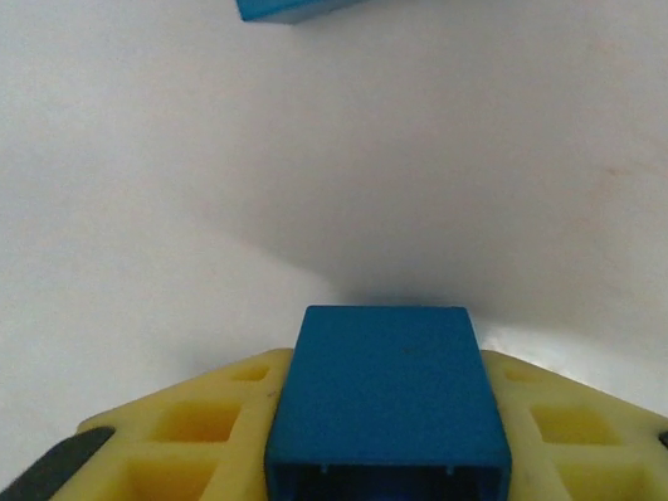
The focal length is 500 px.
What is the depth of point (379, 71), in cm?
9.4
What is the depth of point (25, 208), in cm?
12.4
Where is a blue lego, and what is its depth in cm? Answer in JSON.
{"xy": [381, 400], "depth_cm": 6.8}
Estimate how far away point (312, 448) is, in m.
0.06
